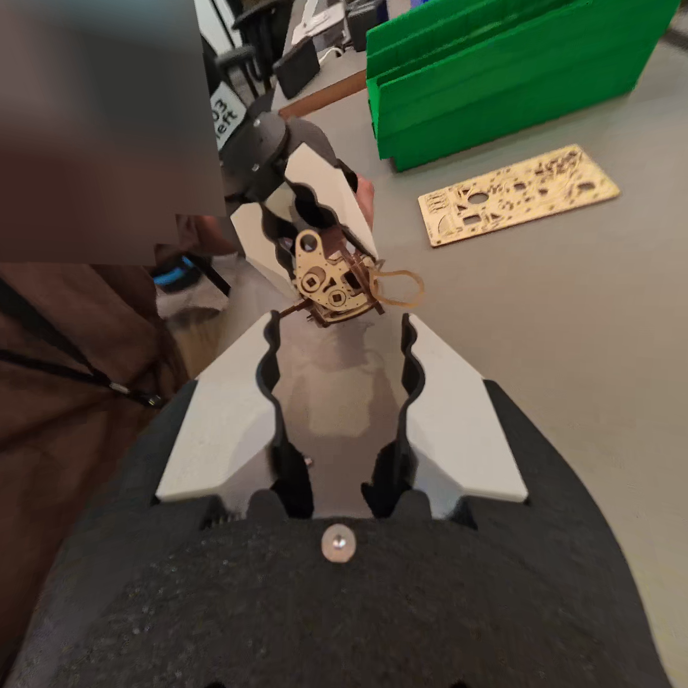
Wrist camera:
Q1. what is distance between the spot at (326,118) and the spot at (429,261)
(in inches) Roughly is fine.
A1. Measured in 3D, the distance from the spot at (326,118) to the spot at (429,261) is 18 inches.

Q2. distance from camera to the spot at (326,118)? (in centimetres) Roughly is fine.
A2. Along the camera's viewing axis, the spot at (326,118) is 56 centimetres out.

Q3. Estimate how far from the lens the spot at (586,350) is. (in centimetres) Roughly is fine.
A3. The range from the camera to the spot at (586,350) is 21 centimetres.

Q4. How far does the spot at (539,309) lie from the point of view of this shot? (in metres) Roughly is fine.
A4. The spot at (539,309) is at a depth of 0.23 metres.

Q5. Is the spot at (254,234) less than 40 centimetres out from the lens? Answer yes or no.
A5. Yes.

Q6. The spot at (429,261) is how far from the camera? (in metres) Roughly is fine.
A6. The z-distance from the camera to the spot at (429,261) is 0.30 metres.

